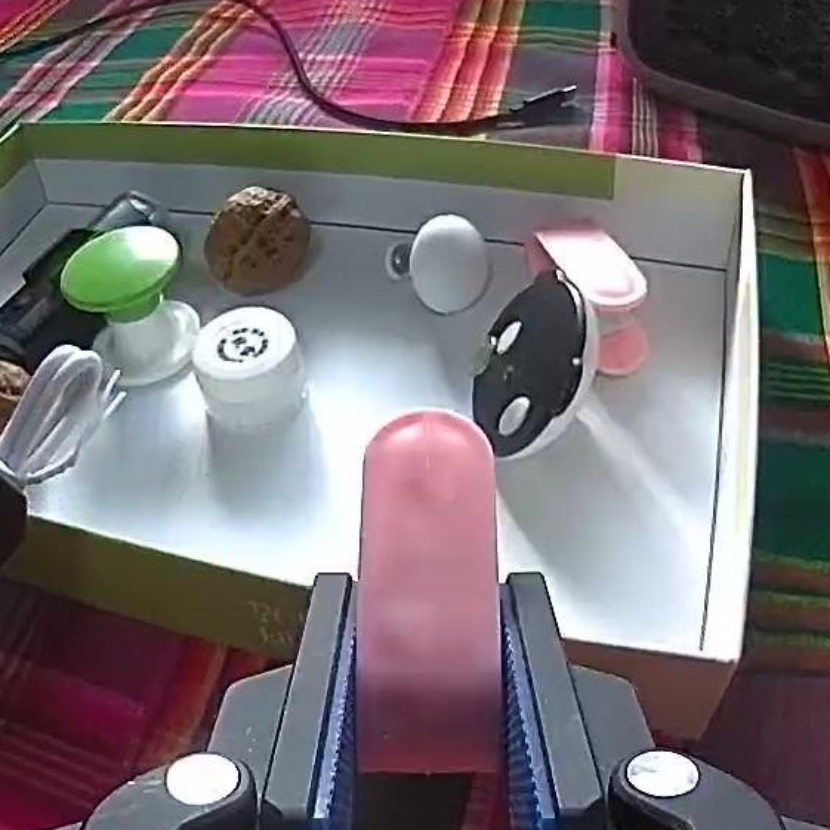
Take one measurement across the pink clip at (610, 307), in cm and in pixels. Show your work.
Real span ≈ 4.1 cm
Opposite edges: (557, 227), (644, 358)
Apparent span = √((644 - 557)² + (358 - 227)²) = 157 px
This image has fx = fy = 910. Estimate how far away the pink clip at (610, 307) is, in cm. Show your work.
Depth = focal length × real span / apparent span = 910 × 4.1 / 157 = 23.8 cm
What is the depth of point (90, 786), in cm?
16.3
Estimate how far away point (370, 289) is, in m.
0.259
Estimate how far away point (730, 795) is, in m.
0.074
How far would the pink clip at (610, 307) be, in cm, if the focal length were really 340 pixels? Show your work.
Depth = focal length × real span / apparent span = 340 × 4.1 / 157 = 8.9 cm
